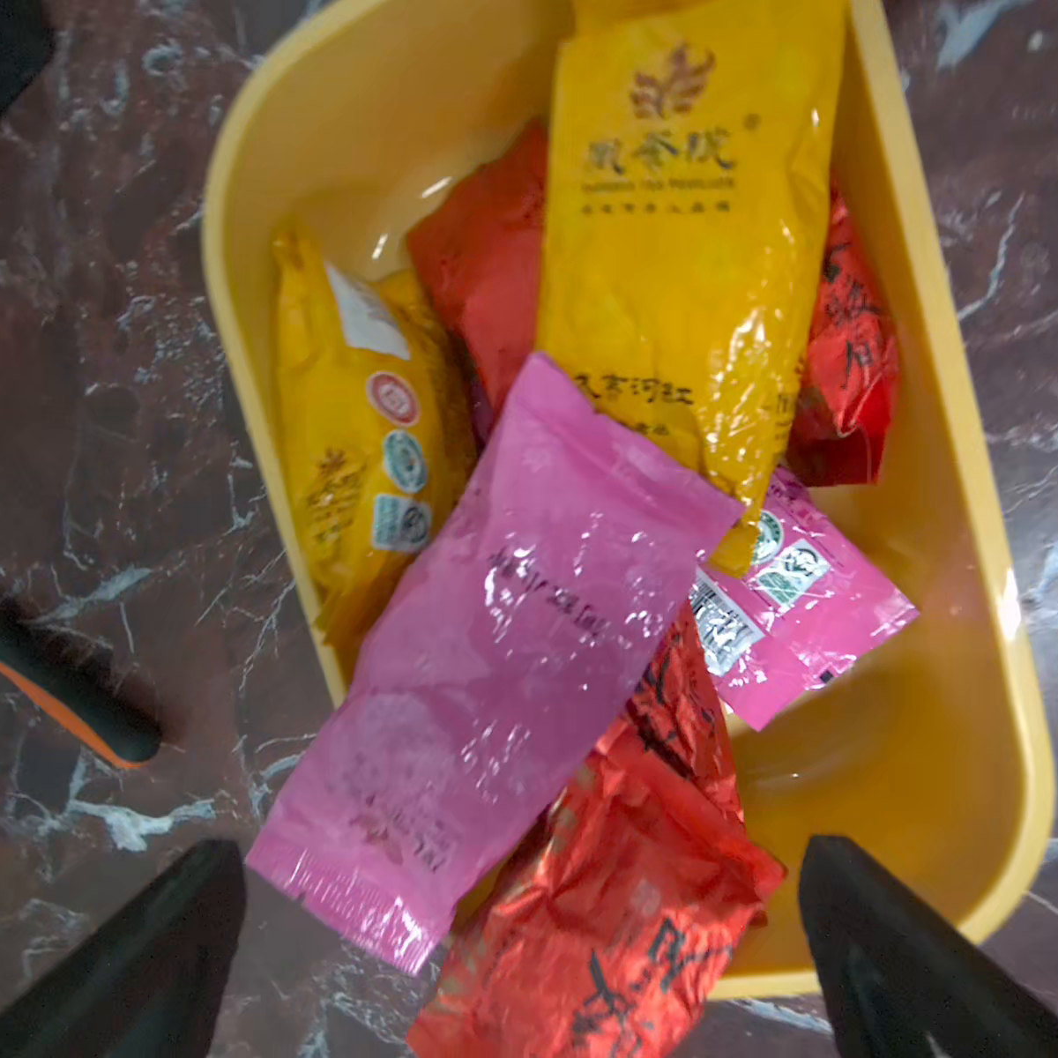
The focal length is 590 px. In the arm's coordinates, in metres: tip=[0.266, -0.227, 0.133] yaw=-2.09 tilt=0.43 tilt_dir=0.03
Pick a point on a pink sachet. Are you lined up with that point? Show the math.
Pink sachet: at (497, 640)
Going straight down, the gripper lands at: (555, 760)
Gap right in the image: about -0.012 m
Gap up in the image: about 0.025 m
Image right, in the arm's axes = (cos(yaw), sin(yaw)) = (cos(-2.09), sin(-2.09)) = (-0.496, -0.868)
Image up, in the arm's axes = (-sin(yaw), cos(yaw)) = (0.868, -0.496)
Move = gap right * image right + gap up * image up = -0.012 * (-0.496, -0.868) + 0.025 * (0.868, -0.496) = (0.028, -0.002) m
New position = tip + move = (0.266, -0.227) + (0.028, -0.002) = (0.294, -0.229) m
Distance to move = sqrt(0.028^2 + (-0.002)^2) = 0.028 m
Lined up (within 0.02 m)? 0.028 >= 0.02, so no
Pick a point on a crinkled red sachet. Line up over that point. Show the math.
Crinkled red sachet: at (611, 915)
Going straight down, the gripper lands at: (555, 760)
Gap right in the image: about 0.012 m
Gap up in the image: about -0.035 m
Image right, in the arm's axes = (cos(yaw), sin(yaw)) = (cos(-2.09), sin(-2.09)) = (-0.496, -0.868)
Image up, in the arm's axes = (-sin(yaw), cos(yaw)) = (0.868, -0.496)
Move = gap right * image right + gap up * image up = 0.012 * (-0.496, -0.868) + (-0.035) * (0.868, -0.496) = (-0.036, 0.007) m
New position = tip + move = (0.266, -0.227) + (-0.036, 0.007) = (0.230, -0.220) m
Distance to move = sqrt((-0.036)^2 + 0.007^2) = 0.037 m
Lined up to begin with (within 0.02 m)? 0.037 >= 0.02, so no
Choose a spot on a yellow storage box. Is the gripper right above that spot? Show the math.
Yellow storage box: at (987, 515)
Going straight down, the gripper lands at: (555, 760)
Gap right in the image: about 0.085 m
Gap up in the image: about 0.049 m
Image right, in the arm's axes = (cos(yaw), sin(yaw)) = (cos(-2.09), sin(-2.09)) = (-0.496, -0.868)
Image up, in the arm's axes = (-sin(yaw), cos(yaw)) = (0.868, -0.496)
Move = gap right * image right + gap up * image up = 0.085 * (-0.496, -0.868) + 0.049 * (0.868, -0.496) = (0.000, -0.098) m
New position = tip + move = (0.266, -0.227) + (0.000, -0.098) = (0.266, -0.325) m
Distance to move = sqrt(0.000^2 + (-0.098)^2) = 0.098 m
Lined up (within 0.02 m)? 0.098 >= 0.02, so no
